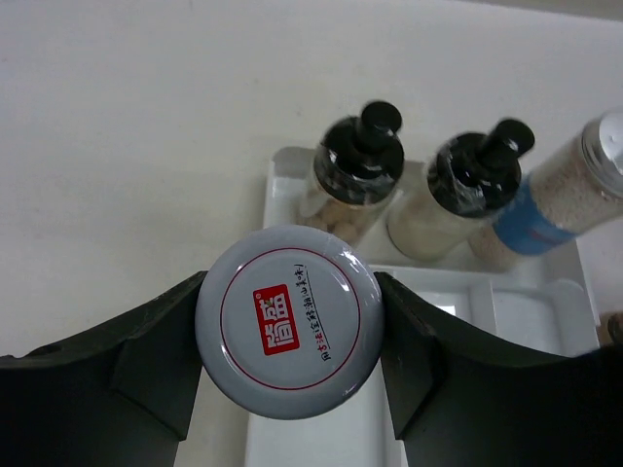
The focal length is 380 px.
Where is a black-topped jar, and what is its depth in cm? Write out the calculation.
Location: (355, 172)
Opposite edges: (316, 151), (395, 185)
Apparent size = √((395 − 316)² + (185 − 151)²) = 86 px
True size ≈ 5.6 cm
Depth = focal length × true size / apparent size = 380 × 5.6 / 86 = 24.7 cm
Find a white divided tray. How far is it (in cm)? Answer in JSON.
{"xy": [535, 305], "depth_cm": 33.4}
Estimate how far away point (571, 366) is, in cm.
4.0
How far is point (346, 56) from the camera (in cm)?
42.8
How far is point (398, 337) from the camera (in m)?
0.106
